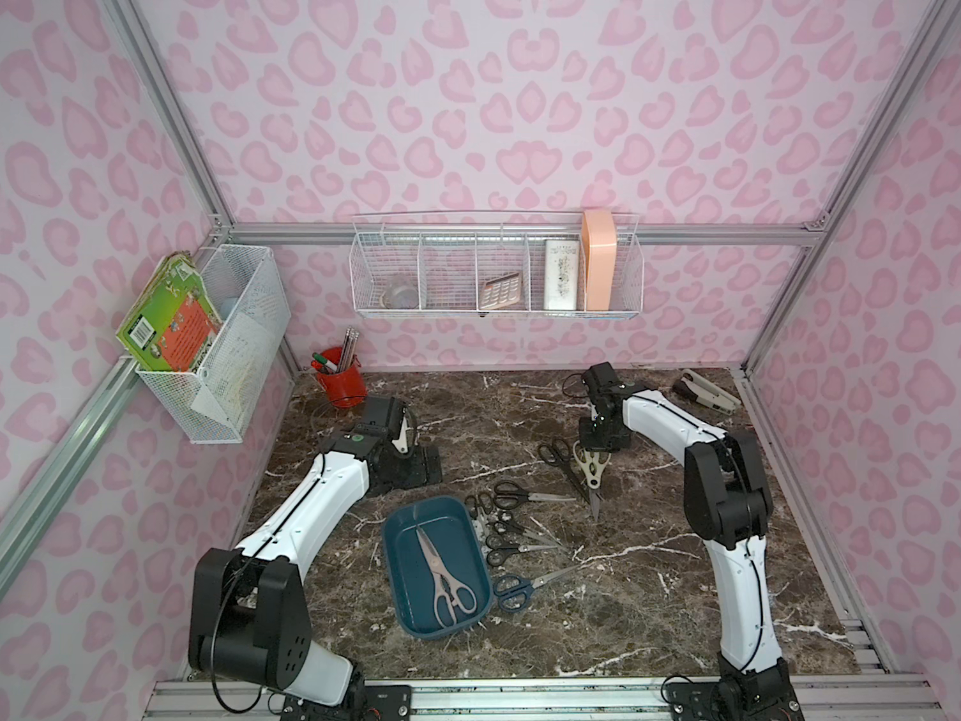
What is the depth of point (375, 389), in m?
1.203
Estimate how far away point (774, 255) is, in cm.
103.7
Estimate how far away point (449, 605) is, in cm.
84.7
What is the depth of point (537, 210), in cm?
95.8
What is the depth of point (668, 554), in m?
0.920
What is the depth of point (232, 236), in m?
0.950
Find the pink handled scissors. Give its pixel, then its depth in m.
(452, 597), 0.854 m
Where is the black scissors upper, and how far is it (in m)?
(559, 453), 1.061 m
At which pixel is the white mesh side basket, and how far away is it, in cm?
(215, 403), 73.8 cm
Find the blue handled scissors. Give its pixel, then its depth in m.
(513, 591), 0.867 m
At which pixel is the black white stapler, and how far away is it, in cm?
(698, 387), 116.0 cm
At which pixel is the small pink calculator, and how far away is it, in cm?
(504, 290), 96.4 cm
